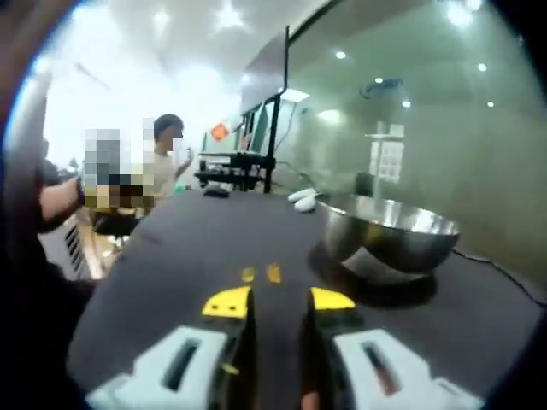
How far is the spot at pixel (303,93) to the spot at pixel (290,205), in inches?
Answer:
~37.3 inches.
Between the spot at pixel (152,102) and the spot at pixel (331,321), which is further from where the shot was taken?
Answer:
The spot at pixel (152,102).
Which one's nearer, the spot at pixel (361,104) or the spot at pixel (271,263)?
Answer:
The spot at pixel (271,263).
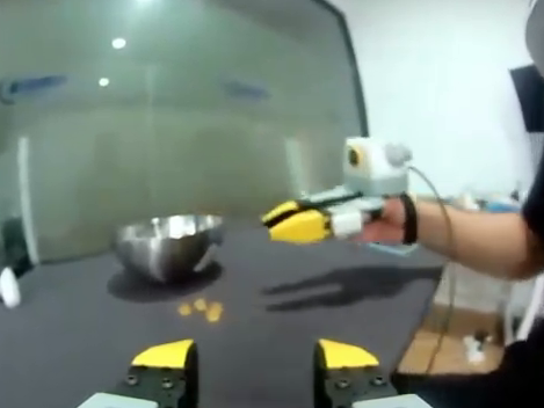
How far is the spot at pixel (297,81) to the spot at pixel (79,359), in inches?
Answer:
~50.1 inches.
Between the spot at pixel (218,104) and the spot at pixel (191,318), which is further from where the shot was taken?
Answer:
The spot at pixel (218,104).
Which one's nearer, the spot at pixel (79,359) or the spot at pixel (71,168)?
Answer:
The spot at pixel (79,359).
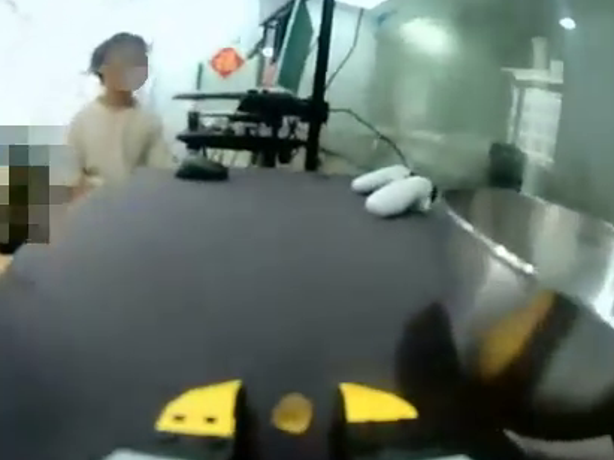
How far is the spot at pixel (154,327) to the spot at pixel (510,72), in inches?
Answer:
~27.7 inches.
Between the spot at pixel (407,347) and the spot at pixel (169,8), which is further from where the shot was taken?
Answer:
The spot at pixel (169,8).
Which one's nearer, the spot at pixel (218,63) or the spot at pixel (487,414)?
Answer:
The spot at pixel (487,414).
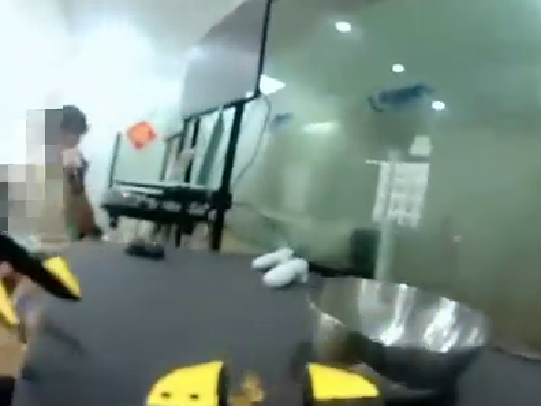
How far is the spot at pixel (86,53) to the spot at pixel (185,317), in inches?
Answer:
~145.2 inches.
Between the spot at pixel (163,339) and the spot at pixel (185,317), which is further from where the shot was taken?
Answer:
The spot at pixel (185,317).
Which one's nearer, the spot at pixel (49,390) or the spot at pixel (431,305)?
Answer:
The spot at pixel (49,390).
